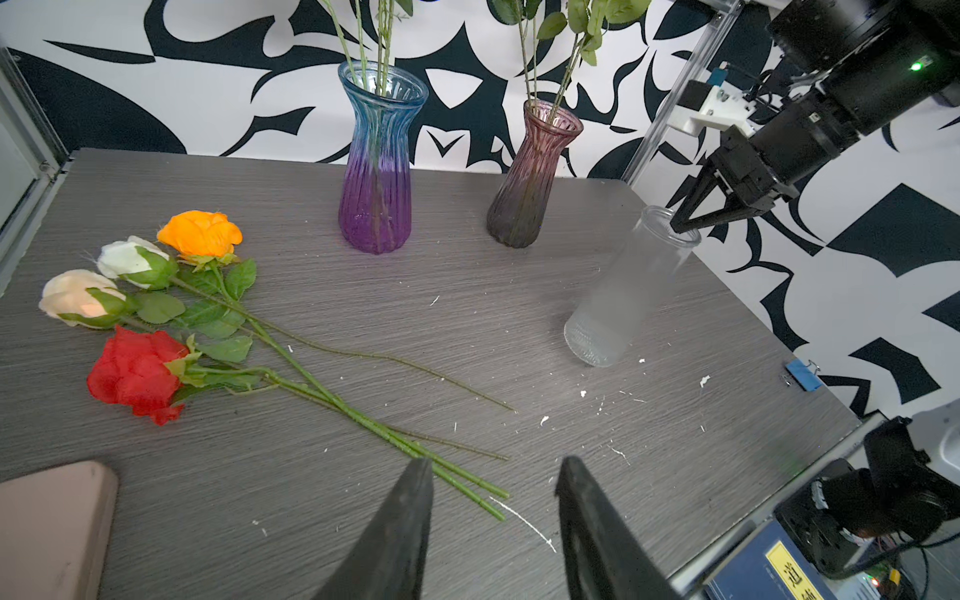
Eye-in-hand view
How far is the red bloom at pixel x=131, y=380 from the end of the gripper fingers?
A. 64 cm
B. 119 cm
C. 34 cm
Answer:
C
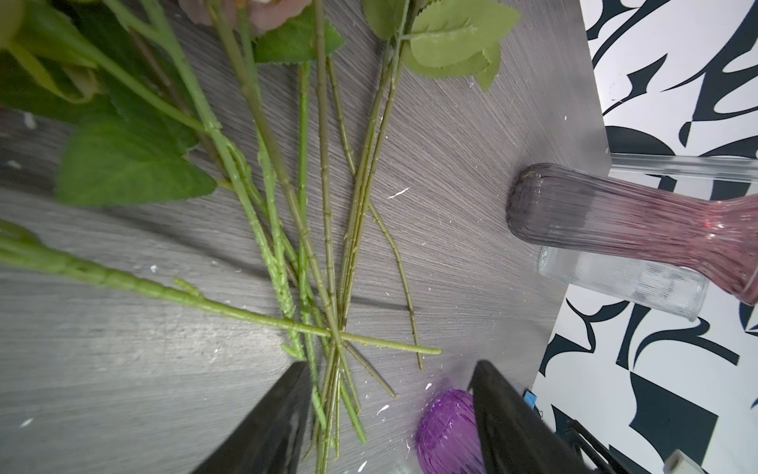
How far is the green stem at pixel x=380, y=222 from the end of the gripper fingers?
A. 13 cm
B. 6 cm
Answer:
A
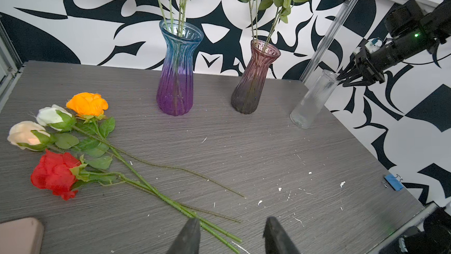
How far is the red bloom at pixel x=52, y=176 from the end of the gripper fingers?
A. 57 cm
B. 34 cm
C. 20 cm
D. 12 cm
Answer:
B
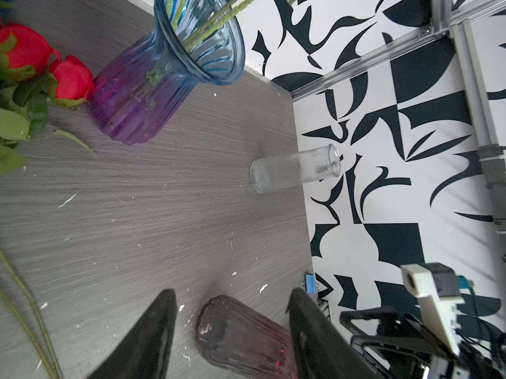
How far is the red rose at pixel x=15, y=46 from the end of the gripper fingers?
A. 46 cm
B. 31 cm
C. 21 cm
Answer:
B
